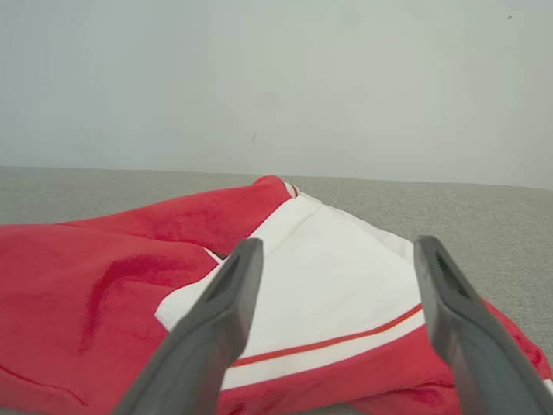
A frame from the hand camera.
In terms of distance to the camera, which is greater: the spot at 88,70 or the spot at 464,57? That would be the spot at 88,70.
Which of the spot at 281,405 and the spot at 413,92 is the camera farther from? I think the spot at 413,92.
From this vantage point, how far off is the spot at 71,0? Roughly 24.1 inches.
